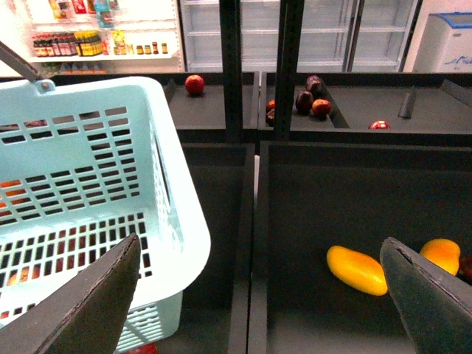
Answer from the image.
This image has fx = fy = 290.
How far apart are the fingertips and the basket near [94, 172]?
36.0cm.
